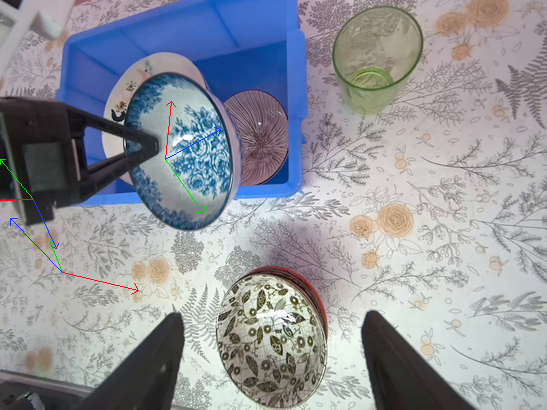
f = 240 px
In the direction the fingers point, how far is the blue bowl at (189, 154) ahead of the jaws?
~0.171 m
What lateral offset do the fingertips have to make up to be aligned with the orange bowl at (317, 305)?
0.048 m to the right
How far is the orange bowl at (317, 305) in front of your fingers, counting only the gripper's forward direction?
~0.111 m
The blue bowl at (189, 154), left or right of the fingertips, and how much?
0.081 m to the left
